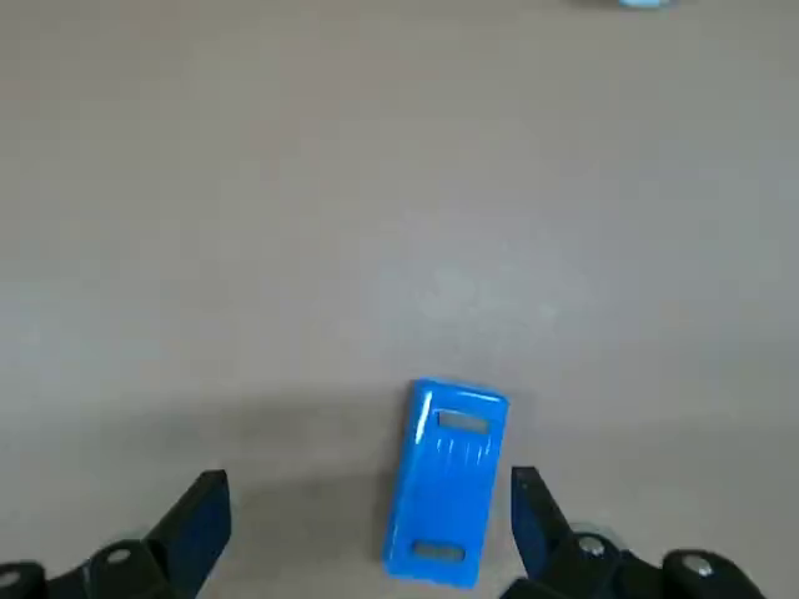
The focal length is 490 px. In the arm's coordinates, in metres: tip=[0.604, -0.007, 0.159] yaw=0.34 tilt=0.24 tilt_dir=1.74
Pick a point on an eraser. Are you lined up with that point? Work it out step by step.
Eraser: at (445, 483)
Going straight down, the gripper lands at: (379, 417)
Offset right in the image ≈ 0.037 m
Offset up in the image ≈ -0.033 m
Image right, in the arm's axes = (cos(yaw), sin(yaw)) = (cos(0.34), sin(0.34)) = (0.943, 0.333)
Image up, in the arm's axes = (-sin(yaw), cos(yaw)) = (-0.333, 0.943)
Move = offset right × image right + offset up × image up = 0.037 × (0.943, 0.333) + (-0.033) × (-0.333, 0.943) = (0.046, -0.019) m
Target = tip + move = (0.604, -0.007) + (0.046, -0.019) = (0.650, -0.026) m
Distance to move = √(0.046² + (-0.019)²) = 0.050 m
Lined up (within 0.02 m)? 0.050 ≥ 0.02, so no
